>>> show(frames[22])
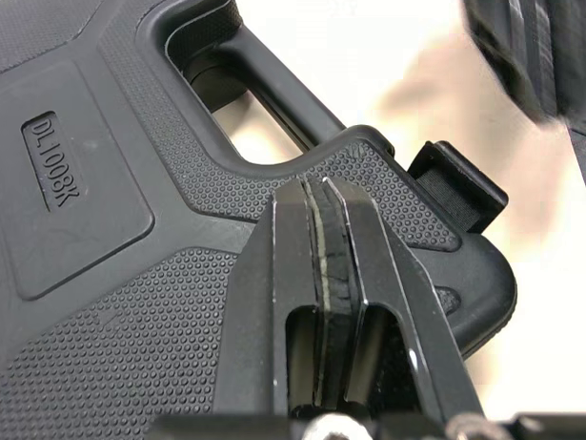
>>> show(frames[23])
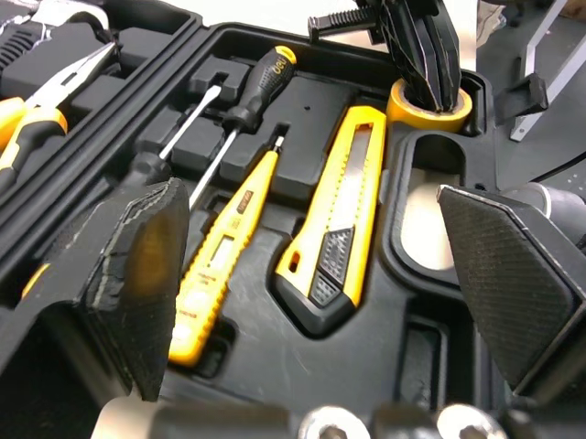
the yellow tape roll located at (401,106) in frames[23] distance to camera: 20.8 cm
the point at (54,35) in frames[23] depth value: 24.0 cm
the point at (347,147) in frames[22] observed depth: 11.6 cm
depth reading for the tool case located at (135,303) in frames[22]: 10.1 cm
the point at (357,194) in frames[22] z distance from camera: 8.3 cm
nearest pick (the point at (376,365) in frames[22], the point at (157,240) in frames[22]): the point at (376,365) in frames[22]
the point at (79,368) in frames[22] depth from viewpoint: 9.5 cm
